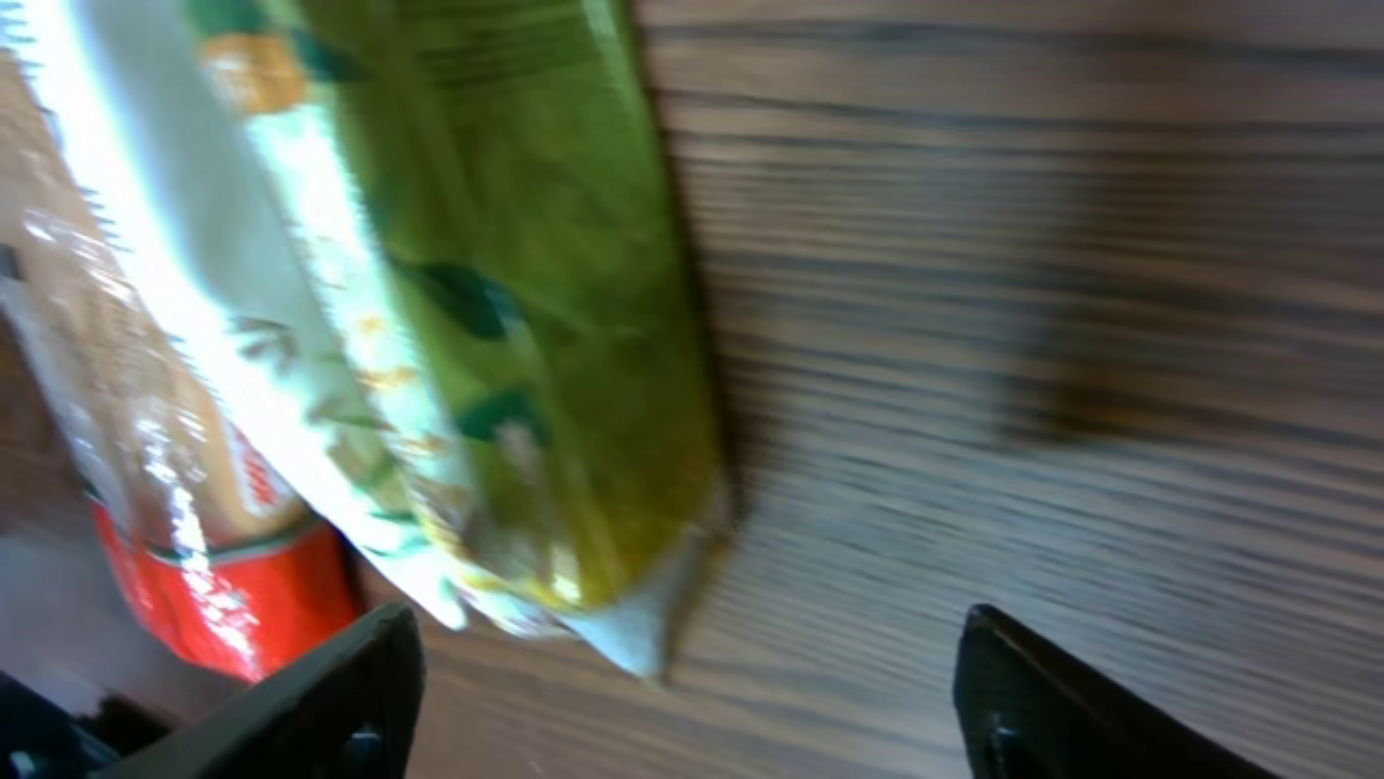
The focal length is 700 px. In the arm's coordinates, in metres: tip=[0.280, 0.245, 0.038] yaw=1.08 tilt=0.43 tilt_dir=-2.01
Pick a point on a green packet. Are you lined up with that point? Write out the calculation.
Green packet: pixel (444, 115)
Going straight down, the gripper lands at: (789, 472)
Offset right in the image ≈ -0.034 m
Offset up in the image ≈ 0.066 m
Image right, in the arm's axes = (cos(yaw), sin(yaw)) = (cos(1.08), sin(1.08)) = (0.471, 0.882)
Image up, in the arm's axes = (-sin(yaw), cos(yaw)) = (-0.882, 0.471)
Move = offset right × image right + offset up × image up = -0.034 × (0.471, 0.882) + 0.066 × (-0.882, 0.471) = (-0.074, 0.001) m
Target = tip + move = (0.280, 0.245) + (-0.074, 0.001) = (0.206, 0.246) m
Distance to move = √((-0.074)² + 0.001²) = 0.074 m
Lined up (within 0.02 m)? 0.074 ≥ 0.02, so no
